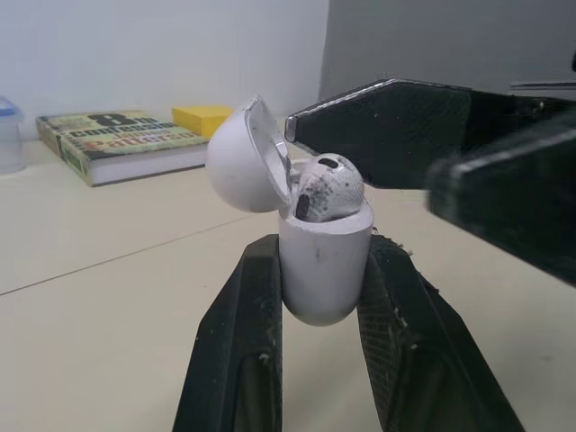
the lid at (241, 160) depth value = 6.7 cm
measured depth of the white earbud case at (324, 265) = 7.2 cm
Euclidean the spot at (37, 292)–the lid at (241, 160) = 22.8 cm
Euclidean distance the spot at (400, 157) to the white earbud case at (324, 265) = 4.1 cm
range to the spot at (293, 273) = 7.5 cm
the spot at (402, 148) z-depth = 9.4 cm
more remote of the spot at (338, 119) and the spot at (37, 292) = the spot at (37, 292)
